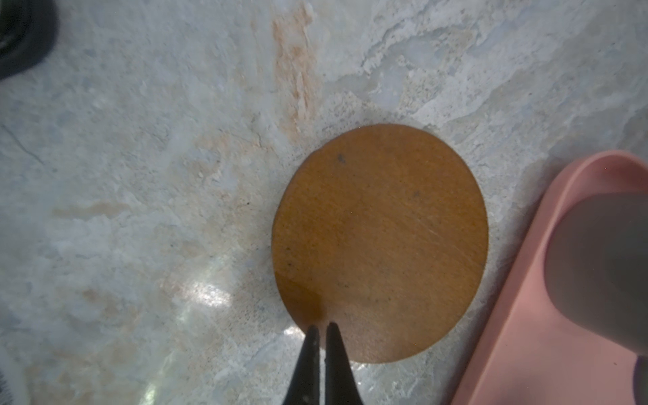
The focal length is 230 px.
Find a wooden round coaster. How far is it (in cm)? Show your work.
Position in the image: (381, 225)
Opposite edges: (288, 184), (473, 297)
Span in the image = √((473 - 288)² + (297 - 184)²) = 217 px
True span ≈ 10.6 cm
Distance from the camera = focal length × true span / span in the image = 230 × 10.6 / 217 = 11.2 cm
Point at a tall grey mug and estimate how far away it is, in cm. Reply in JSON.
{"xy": [586, 297], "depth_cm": 11.7}
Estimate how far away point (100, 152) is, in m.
0.094
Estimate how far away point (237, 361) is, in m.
0.111
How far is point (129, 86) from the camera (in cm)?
9.4
